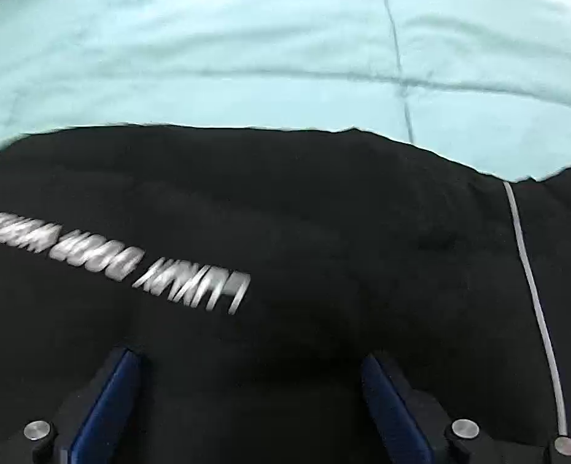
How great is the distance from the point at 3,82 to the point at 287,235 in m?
0.447

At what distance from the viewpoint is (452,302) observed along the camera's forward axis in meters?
0.123

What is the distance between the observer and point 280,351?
4.08 inches

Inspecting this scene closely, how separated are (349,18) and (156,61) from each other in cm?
19.0

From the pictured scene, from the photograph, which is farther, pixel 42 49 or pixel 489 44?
pixel 42 49

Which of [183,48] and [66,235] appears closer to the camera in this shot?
[66,235]

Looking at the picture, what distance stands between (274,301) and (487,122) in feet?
0.720

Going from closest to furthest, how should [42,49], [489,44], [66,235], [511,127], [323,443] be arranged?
[323,443]
[66,235]
[511,127]
[489,44]
[42,49]

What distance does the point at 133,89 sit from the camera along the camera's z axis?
0.287m

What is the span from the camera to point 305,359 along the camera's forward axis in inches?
4.10

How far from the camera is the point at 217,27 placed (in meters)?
0.331

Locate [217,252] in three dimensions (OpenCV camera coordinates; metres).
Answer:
(-0.022, 0.007, 0.121)

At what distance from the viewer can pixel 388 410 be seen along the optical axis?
0.272ft

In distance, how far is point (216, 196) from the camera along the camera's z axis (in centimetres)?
14.1

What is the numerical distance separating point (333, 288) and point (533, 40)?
383 mm

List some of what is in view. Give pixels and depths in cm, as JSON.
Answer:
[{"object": "mint-green bedcover", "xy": [226, 30], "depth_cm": 32.6}, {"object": "black garment", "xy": [312, 240], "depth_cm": 13.1}]

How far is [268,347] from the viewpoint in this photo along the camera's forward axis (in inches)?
4.09

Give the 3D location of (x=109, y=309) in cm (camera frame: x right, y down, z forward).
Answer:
(-5.3, 2.3, 10.4)
